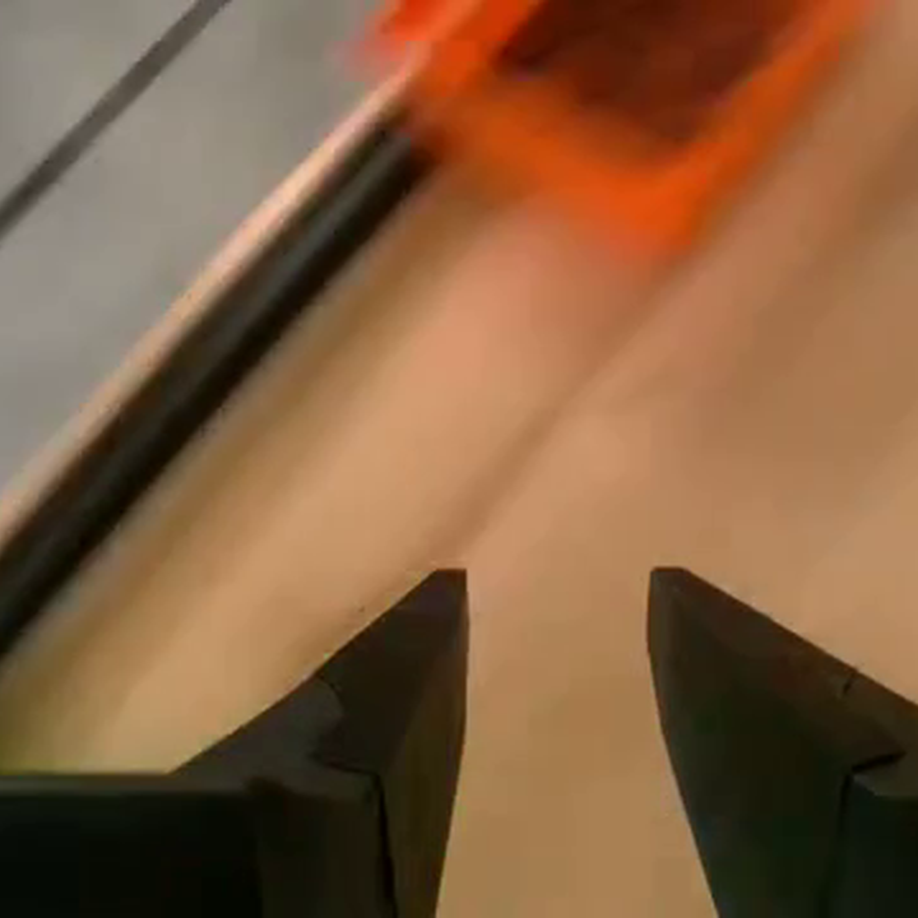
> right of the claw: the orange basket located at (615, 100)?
Yes.
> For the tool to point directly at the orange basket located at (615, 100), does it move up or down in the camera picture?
Nudge it up.
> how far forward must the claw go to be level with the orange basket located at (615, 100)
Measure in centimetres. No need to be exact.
20 centimeters from the fingertips.
